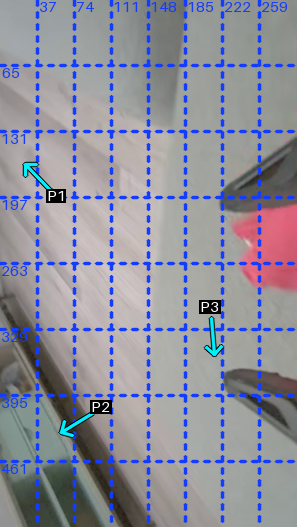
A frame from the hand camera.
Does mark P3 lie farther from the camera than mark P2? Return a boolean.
False
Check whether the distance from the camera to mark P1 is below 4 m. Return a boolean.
True
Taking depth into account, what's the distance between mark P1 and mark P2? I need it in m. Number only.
1.33
